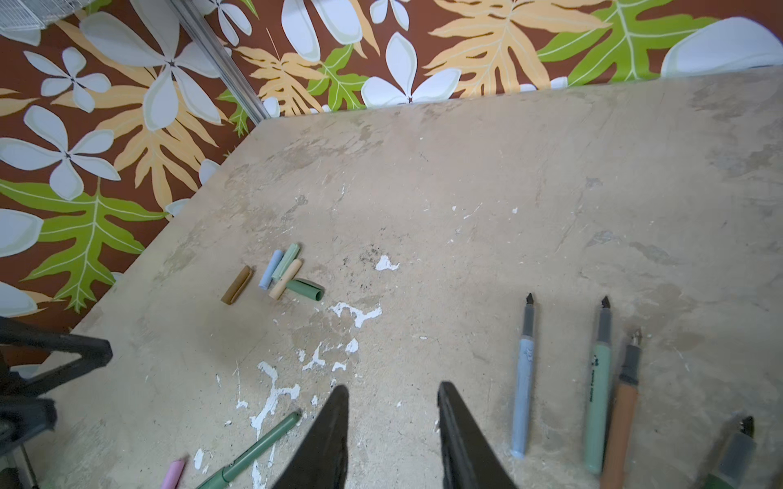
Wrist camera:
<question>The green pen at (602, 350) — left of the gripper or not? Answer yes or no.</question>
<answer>No</answer>
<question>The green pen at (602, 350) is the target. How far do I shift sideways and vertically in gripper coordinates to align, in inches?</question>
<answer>6.4 inches right, then 3.0 inches down</answer>
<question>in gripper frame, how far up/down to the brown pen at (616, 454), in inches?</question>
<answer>4.3 inches down</answer>
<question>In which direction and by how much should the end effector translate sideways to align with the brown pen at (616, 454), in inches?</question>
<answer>5.9 inches right</answer>
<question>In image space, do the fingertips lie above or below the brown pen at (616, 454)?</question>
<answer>Above</answer>
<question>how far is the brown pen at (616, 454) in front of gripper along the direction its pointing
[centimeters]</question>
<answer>Approx. 4.0 centimeters</answer>
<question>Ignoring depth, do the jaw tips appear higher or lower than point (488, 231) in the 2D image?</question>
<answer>Lower</answer>
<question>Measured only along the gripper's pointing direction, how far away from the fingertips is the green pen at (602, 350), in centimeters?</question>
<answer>Approx. 8.9 centimeters</answer>
